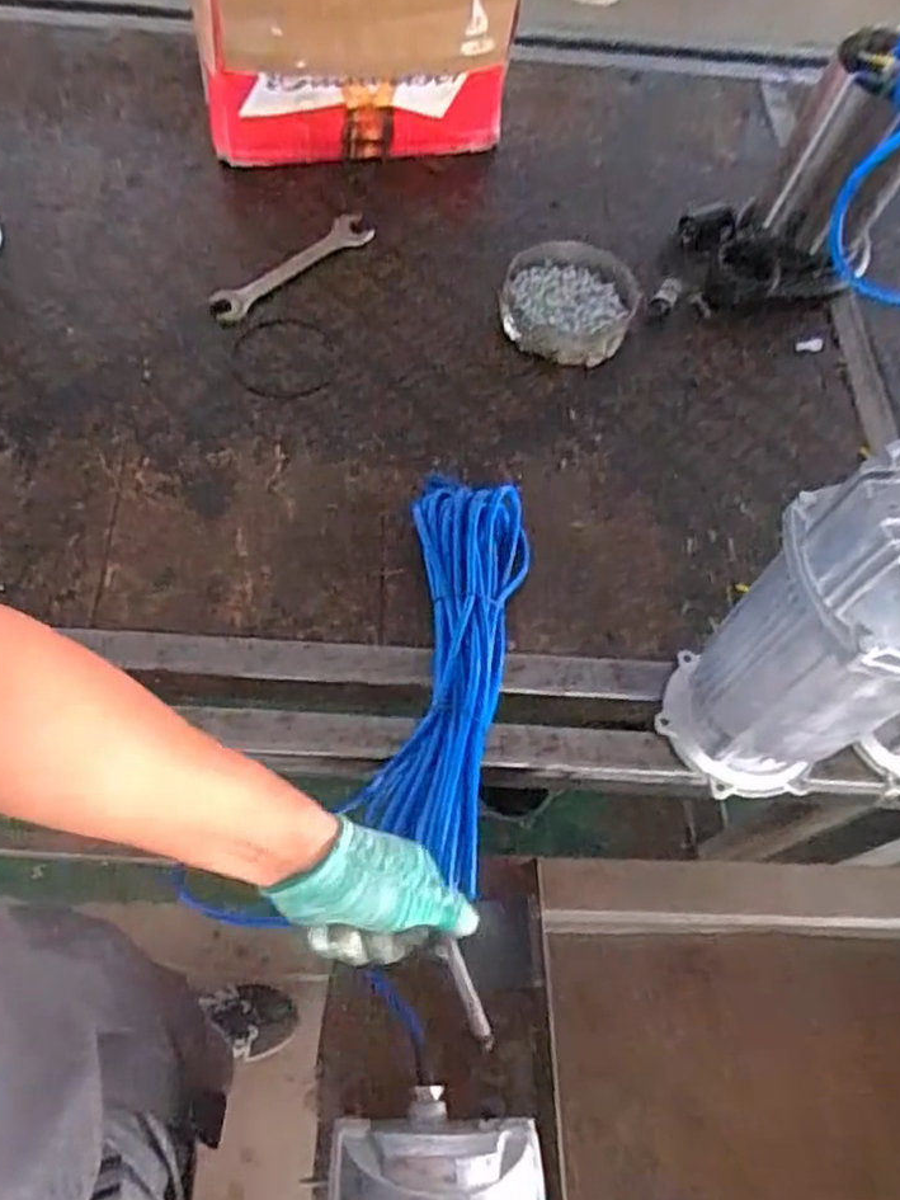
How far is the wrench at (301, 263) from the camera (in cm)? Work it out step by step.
Edge pixels: (212, 317), (369, 223)
Actual span across the line of sight ≈ 20.3 cm
Span in pixels = √((369 - 212)² + (317 - 223)²) = 183 px
Focal length ≈ 820 px
Depth = focal length · actual span / span in pixels = 820 · 20.3 / 183 = 91.0 cm
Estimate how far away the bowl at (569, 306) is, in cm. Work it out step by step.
Edge pixels: (497, 305), (640, 305)
Actual span across the line of sight ≈ 15.4 cm
Span in pixels = 640 - 497 = 143 px
Depth = focal length · actual span / span in pixels = 820 · 15.4 / 143 = 88.3 cm
